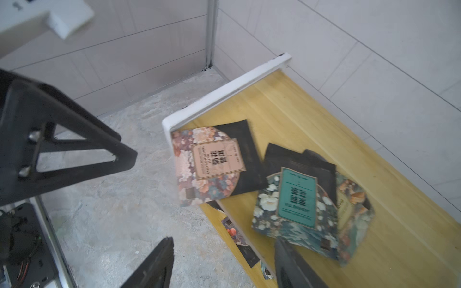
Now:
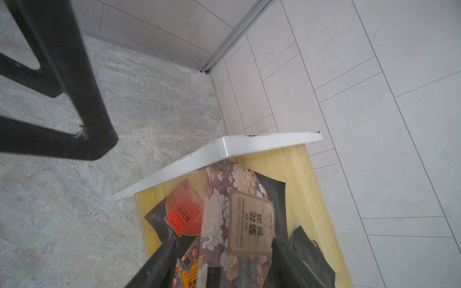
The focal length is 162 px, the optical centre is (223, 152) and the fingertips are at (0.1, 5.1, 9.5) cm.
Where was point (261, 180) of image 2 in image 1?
[221, 128]
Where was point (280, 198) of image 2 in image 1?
[245, 132]
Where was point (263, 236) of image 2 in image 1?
[227, 162]
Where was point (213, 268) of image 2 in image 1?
[188, 189]
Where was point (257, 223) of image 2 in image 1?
[219, 156]
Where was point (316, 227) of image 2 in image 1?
[311, 136]
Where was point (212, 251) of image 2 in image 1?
[186, 181]
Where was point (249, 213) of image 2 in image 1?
[210, 153]
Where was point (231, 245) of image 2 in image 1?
[199, 174]
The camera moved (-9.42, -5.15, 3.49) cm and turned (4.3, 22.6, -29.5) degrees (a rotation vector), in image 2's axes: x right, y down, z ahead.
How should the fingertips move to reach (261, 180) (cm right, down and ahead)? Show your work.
In image 1: (221, 128)
Lens distortion: small
Corrected for the turn = (221, 128) rotated by (-4.3, -22.6, 29.5) degrees = (167, 124)
Parallax in x = 167 - 261 = -94 px
Pixels from centre = 167 - 223 = -56 px
Depth = (focal length * move right - pixels from centre * move ahead) / parallax = (162 * (-9.42) - (-56) * 3.49) / (-94) = (-1526.04 - (-195.44)) / (-94) = -1330.6 / (-94) = 14.2 cm
Right of the camera: about 3.3 cm
Down from the camera: about 2.3 cm
Offset = (right, down, depth) - fingertips = (3.3, 2.3, 14.2) - (0.1, 5.1, 9.5) = (3.2, -2.8, 4.7) cm
Between the fingers? no
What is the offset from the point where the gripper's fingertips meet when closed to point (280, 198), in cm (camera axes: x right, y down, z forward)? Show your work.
In image 1: (245, 132)
Lens distortion: small
Corrected for the turn = (245, 132) rotated by (-4.3, -22.6, 29.5) degrees = (187, 141)
Parallax in x = 187 - 280 = -93 px
Pixels from centre = 187 - 223 = -36 px
Depth = (focal length * move right - pixels from centre * move ahead) / parallax = (162 * (-9.42) - (-36) * 3.49) / (-93) = (-1526.04 - (-125.64)) / (-93) = -1400.4 / (-93) = 15.1 cm
Right of the camera: about 5.4 cm
Down from the camera: about 4.0 cm
Offset = (right, down, depth) - fingertips = (5.4, 4.0, 15.1) - (0.1, 5.1, 9.5) = (5.3, -1.1, 5.6) cm
Between the fingers? no
